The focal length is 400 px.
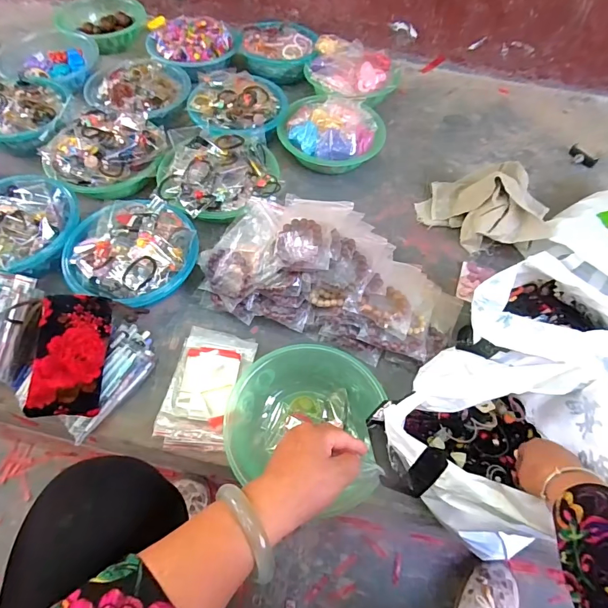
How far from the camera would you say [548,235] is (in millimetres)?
774

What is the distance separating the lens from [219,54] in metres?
1.045

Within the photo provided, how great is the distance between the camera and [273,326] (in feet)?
2.371

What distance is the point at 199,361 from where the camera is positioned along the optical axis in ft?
2.157

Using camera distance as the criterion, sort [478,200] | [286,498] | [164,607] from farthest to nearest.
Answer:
1. [478,200]
2. [286,498]
3. [164,607]

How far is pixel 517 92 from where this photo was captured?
3.833 ft

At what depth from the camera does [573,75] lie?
116.2cm

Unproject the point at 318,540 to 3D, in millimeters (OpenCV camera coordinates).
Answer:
(26, 423, 721)

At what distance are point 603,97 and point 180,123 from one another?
4.066 ft

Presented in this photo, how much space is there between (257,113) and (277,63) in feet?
0.935

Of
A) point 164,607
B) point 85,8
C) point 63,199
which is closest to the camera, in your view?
point 164,607

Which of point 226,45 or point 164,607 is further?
point 226,45

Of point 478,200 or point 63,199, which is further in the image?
point 478,200

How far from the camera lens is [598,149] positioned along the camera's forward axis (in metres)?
1.029

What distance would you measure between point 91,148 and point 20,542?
69.7cm

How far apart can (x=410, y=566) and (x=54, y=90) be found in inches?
48.79

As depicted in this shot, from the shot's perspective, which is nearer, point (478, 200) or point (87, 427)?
point (87, 427)

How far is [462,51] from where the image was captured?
45.70 inches

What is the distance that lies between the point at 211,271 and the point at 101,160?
33.4cm

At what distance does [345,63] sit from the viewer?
100.2 centimetres

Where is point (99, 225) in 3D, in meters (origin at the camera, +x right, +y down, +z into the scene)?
(-0.362, -0.139, 0.712)

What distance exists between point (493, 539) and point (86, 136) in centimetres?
96.7

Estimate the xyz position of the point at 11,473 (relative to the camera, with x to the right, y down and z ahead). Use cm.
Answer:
(-55.2, 31.9, 76.1)
